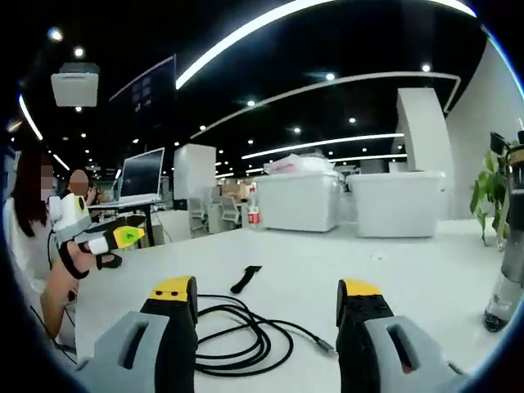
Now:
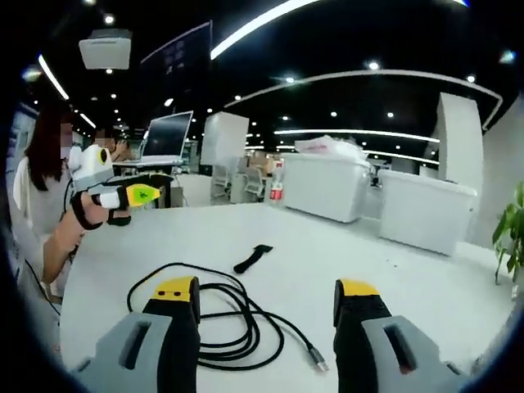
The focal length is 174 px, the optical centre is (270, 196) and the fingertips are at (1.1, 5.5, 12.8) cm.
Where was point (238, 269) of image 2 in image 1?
[235, 290]
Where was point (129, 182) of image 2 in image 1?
[113, 226]
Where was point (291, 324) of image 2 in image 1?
[295, 325]
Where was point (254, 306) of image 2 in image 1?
[258, 318]
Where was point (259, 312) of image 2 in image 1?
[264, 321]
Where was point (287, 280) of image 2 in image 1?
[282, 291]
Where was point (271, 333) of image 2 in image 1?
[279, 337]
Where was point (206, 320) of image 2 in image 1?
[218, 337]
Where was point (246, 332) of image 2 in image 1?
[257, 341]
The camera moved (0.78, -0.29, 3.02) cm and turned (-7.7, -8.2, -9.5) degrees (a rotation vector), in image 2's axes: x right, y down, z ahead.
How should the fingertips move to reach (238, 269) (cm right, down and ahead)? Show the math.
Match in image 1: (235, 290)
Lens distortion: too large to triangulate
Depth ≈ 26.7 cm
Right of the camera ≈ -5.3 cm
Down from the camera ≈ 12.1 cm
From the fingertips = (right, down, depth) − fingertips = (-5.3, 12.1, 26.7) − (1.1, 5.5, 12.8) = (-6.4, 6.6, 13.9) cm
If I closed now, would that point be between the fingertips? no
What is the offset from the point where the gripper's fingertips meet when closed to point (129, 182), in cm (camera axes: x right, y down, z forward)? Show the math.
Match in image 1: (113, 226)
Lens distortion: too large to triangulate
Depth ≈ 21.3 cm
Right of the camera ≈ -23.0 cm
Down from the camera ≈ -2.3 cm
From the fingertips = (right, down, depth) − fingertips = (-23.0, -2.3, 21.3) − (1.1, 5.5, 12.8) = (-24.1, -7.8, 8.5) cm
If I closed now, would that point be between the fingertips? no
